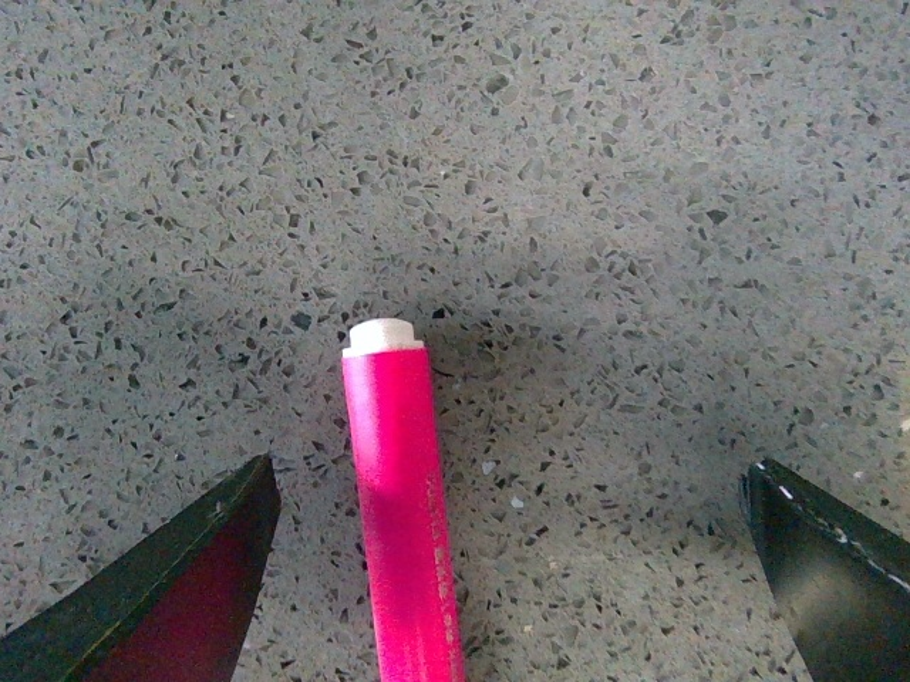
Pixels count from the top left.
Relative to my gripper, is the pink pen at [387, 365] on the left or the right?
left

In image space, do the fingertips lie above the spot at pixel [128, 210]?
No.

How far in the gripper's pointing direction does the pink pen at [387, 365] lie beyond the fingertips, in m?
Around 0.007 m to go.

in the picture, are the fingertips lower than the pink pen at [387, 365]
Yes.

